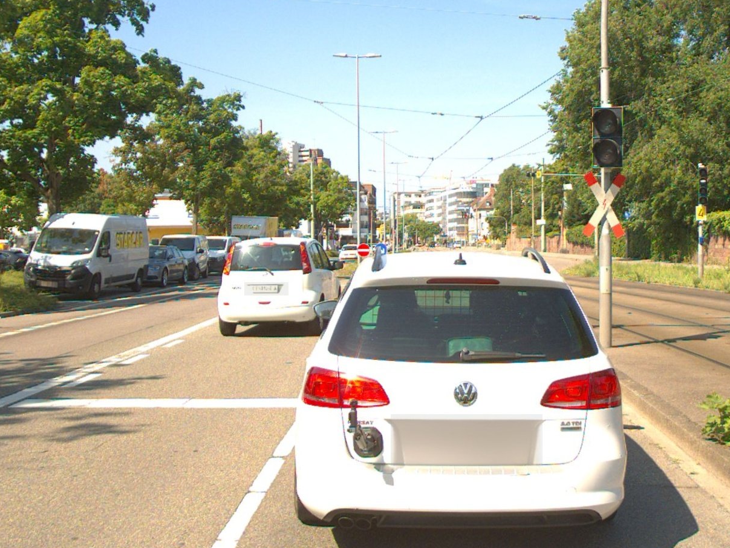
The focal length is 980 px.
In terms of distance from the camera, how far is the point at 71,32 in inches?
1340

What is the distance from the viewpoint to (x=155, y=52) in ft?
122

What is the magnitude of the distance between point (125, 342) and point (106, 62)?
20.8 metres

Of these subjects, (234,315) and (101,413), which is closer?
(101,413)

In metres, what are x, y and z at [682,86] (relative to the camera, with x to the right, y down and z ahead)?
(16.80, -9.42, 50.33)

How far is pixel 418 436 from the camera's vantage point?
423cm

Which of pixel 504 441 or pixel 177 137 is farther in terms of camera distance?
pixel 177 137

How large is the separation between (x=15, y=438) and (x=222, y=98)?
49.3 metres

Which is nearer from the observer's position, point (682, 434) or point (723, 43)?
point (682, 434)

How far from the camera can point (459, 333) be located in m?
4.46

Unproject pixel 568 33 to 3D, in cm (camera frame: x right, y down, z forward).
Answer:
(1285, -1452, 6056)

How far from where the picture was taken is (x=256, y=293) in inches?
603

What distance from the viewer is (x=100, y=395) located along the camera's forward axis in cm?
1003

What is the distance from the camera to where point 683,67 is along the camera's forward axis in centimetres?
5085

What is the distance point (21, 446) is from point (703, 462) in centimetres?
497

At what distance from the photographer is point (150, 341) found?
1525 centimetres

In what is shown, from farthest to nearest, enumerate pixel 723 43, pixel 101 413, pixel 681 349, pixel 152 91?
pixel 723 43 → pixel 152 91 → pixel 681 349 → pixel 101 413

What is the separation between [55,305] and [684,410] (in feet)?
70.9

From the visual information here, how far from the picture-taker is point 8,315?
23.8m

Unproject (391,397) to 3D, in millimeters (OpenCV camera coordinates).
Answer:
(124, 553, 4639)

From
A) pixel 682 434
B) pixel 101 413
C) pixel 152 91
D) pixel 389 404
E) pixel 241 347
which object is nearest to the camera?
pixel 389 404

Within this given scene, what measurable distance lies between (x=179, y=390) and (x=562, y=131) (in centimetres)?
5213

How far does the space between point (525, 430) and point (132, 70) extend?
33379mm
